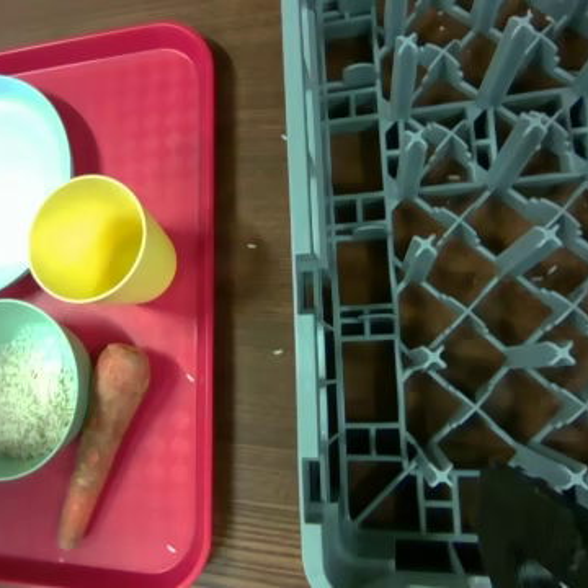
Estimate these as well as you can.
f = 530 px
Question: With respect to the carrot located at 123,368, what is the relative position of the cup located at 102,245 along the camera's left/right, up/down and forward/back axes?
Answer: Left by 2.0 centimeters; up by 8.1 centimeters; forward by 2.7 centimeters.

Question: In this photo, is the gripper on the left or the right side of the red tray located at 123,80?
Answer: Right.

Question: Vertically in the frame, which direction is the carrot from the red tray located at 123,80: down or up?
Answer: Down.

